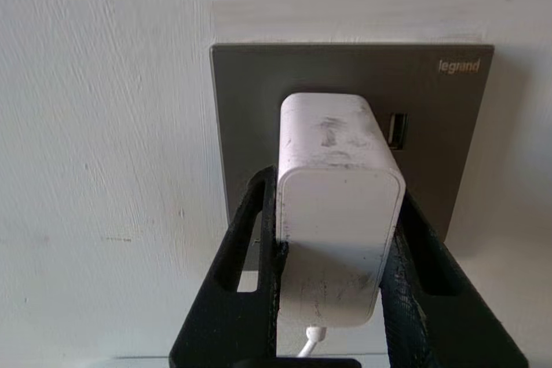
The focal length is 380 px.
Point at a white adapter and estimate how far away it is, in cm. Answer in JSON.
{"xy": [341, 181], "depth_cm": 8.9}
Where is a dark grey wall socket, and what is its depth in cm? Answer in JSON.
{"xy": [421, 82], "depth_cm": 12.7}
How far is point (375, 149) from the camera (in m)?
0.095
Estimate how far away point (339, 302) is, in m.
0.111
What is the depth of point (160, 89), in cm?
13.9
